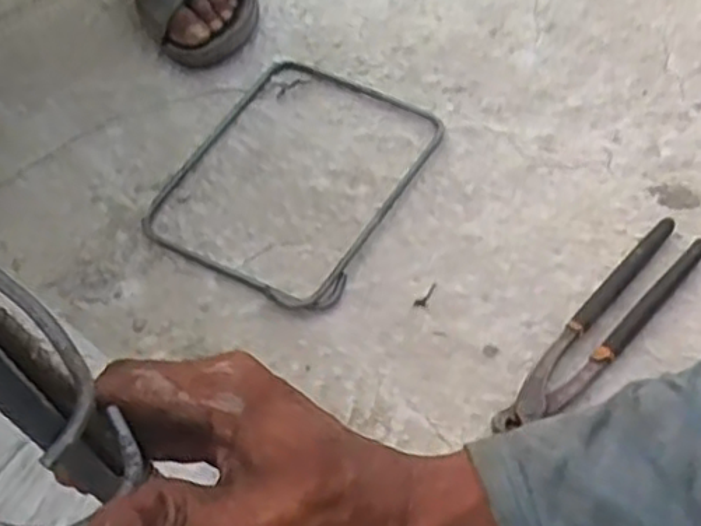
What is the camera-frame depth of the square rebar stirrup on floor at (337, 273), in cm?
69.4
